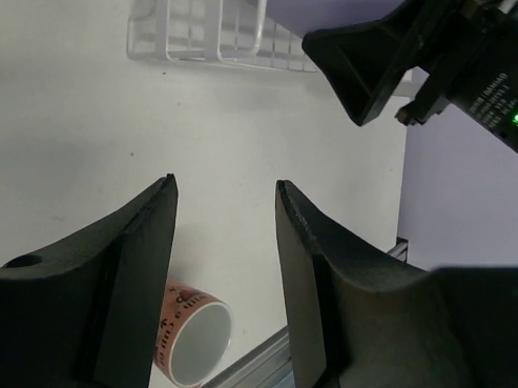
- Quick one: fingertip distance to the tan cup near (204, 346)? Answer in metres.
- Approximately 0.257 m.
- Does the dish rack near (187, 19) appear on the right-hand side relative to the gripper? Return a boolean.
- false
- Along the approach vector, what's the offset from the TCP to the dish rack near (187, 19)? Answer in metres.
- Around 0.239 m forward.
